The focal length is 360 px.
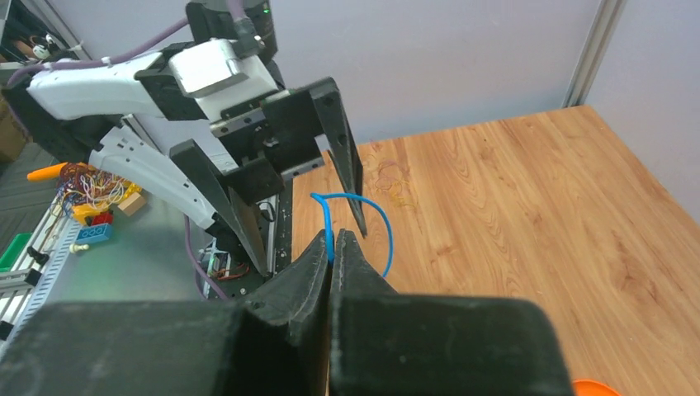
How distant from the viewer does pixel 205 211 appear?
560mm

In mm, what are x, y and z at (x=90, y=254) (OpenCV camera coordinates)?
(-554, 127, 759)

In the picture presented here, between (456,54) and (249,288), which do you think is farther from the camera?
(456,54)

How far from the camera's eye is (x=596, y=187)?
2.198 ft

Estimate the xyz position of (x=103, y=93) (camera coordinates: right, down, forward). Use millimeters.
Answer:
(-271, -114, 391)

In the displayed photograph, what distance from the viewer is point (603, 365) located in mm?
485

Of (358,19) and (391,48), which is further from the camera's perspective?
(391,48)

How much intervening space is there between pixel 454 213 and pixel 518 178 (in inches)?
6.22

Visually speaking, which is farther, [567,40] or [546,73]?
[546,73]

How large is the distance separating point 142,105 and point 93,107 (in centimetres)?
8.2

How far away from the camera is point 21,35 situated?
0.616 meters

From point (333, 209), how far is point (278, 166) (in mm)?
417

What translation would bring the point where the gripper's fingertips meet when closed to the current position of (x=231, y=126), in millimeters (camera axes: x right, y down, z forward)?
(-84, -72, 128)

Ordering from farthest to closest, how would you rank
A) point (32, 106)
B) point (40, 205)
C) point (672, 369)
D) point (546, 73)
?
point (40, 205)
point (546, 73)
point (672, 369)
point (32, 106)

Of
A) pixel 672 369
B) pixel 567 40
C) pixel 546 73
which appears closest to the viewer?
pixel 672 369

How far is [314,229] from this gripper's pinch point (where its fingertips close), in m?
0.571

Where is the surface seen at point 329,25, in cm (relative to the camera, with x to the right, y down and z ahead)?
(-3.2, -33.0, 68.2)

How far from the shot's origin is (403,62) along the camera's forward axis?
751 millimetres

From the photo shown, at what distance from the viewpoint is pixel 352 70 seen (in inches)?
29.82

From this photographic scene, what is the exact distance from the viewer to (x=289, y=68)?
0.743 meters

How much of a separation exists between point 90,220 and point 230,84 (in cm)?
75.9

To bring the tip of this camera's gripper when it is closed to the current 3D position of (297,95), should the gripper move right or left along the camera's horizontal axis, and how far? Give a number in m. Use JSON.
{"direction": "left", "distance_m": 0.031}

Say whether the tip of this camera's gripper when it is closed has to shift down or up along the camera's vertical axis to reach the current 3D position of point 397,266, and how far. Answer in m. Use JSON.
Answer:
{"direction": "down", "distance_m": 0.107}

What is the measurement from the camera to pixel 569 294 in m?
0.554

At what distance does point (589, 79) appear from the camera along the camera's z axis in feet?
2.585

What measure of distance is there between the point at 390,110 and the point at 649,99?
0.494m

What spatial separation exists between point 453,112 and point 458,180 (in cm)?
21.2
